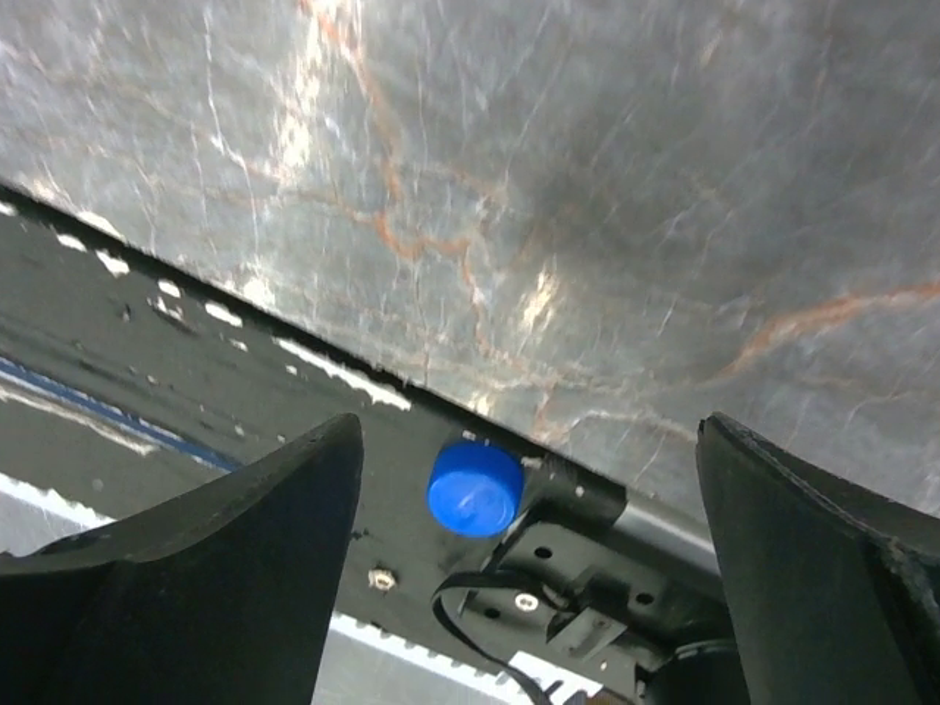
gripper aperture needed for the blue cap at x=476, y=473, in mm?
That'd be about 28 millimetres.
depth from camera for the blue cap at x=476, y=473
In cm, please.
Roughly 19.5 centimetres from the viewpoint.
